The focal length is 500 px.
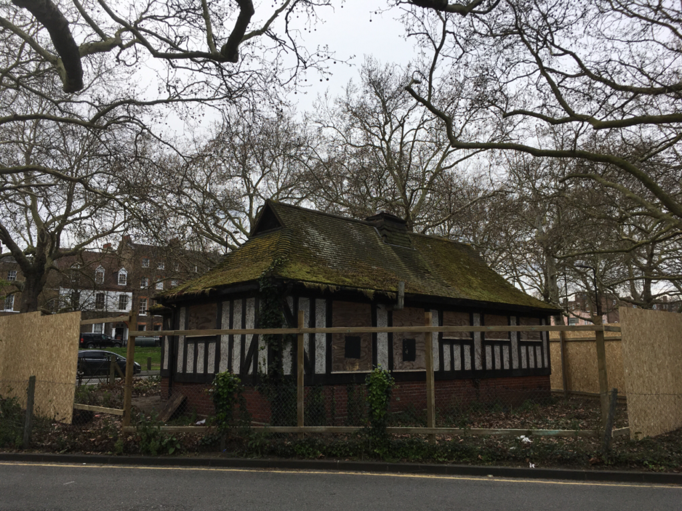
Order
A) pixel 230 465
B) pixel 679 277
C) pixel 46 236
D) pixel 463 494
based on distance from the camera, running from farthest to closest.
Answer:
pixel 46 236 → pixel 679 277 → pixel 230 465 → pixel 463 494

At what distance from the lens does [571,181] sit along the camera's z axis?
59.2 feet

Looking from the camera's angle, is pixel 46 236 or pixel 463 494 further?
pixel 46 236

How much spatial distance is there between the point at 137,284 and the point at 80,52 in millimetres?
41650

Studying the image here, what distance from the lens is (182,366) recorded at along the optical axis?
42.2 feet

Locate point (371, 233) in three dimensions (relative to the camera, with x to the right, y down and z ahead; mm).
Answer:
(970, -693, 16047)

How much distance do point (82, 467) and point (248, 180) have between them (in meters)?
21.0

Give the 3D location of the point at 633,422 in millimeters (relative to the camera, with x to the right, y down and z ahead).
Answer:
(4758, 2718, 8164)

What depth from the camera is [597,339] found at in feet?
25.9

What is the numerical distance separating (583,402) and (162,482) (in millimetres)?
14015

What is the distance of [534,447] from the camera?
758cm

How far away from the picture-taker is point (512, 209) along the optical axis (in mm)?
22250

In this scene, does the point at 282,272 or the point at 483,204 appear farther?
the point at 483,204

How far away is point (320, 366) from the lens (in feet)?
36.3

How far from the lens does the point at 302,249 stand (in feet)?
41.3

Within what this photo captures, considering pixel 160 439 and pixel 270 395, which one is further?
pixel 270 395

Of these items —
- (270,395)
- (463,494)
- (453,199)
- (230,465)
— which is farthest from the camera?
(453,199)

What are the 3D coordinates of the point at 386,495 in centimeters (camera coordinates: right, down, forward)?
(55, 287, 599)

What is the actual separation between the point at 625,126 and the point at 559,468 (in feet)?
25.2

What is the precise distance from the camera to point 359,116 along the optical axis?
2745cm

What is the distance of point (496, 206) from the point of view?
1080 inches

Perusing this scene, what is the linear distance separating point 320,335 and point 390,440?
3.75m

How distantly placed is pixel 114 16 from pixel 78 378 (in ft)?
51.5
